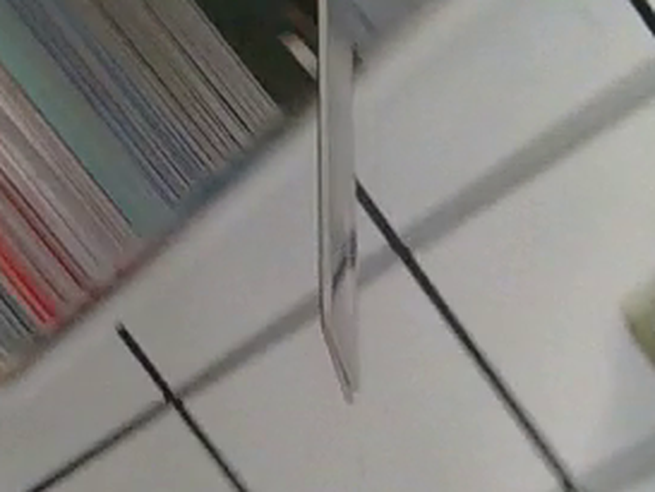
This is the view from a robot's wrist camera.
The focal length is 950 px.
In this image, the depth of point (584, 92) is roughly 27.4 centimeters.
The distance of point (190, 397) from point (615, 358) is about 14.4 centimeters.
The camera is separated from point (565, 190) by 28.2 centimeters.
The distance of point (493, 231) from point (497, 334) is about 3.4 centimeters.
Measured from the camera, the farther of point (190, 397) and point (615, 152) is point (190, 397).
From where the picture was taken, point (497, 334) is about 29.9 centimeters away.
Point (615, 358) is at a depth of 29.2 centimeters.
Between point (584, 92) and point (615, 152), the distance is 2.0 centimeters.
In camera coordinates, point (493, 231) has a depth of 29.1 centimeters.
